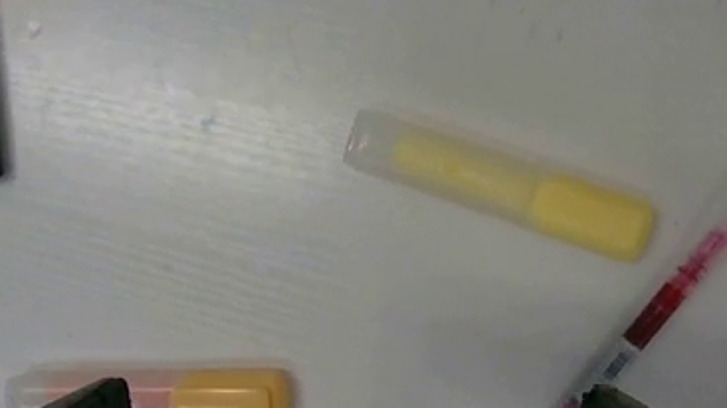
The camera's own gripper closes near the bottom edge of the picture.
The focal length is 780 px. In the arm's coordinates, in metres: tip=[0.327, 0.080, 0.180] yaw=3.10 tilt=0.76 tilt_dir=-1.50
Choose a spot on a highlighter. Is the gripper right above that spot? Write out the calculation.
Highlighter: at (508, 185)
Going straight down, the gripper lands at: (412, 298)
Offset right in the picture ≈ 0.036 m
Offset up in the picture ≈ 0.045 m
Picture right, in the arm's axes = (cos(yaw), sin(yaw)) = (cos(3.10), sin(3.10)) = (-0.999, 0.042)
Picture up, in the arm's axes = (-sin(yaw), cos(yaw)) = (-0.042, -0.999)
Move = offset right · picture right + offset up · picture up = 0.036 · (-0.999, 0.042) + 0.045 · (-0.042, -0.999) = (-0.038, -0.043) m
Target = tip + move = (0.327, 0.080) + (-0.038, -0.043) = (0.289, 0.037) m
Length of the move = √((-0.038)² + (-0.043)²) = 0.057 m
Lined up (within 0.02 m)? 0.057 ≥ 0.02, so no
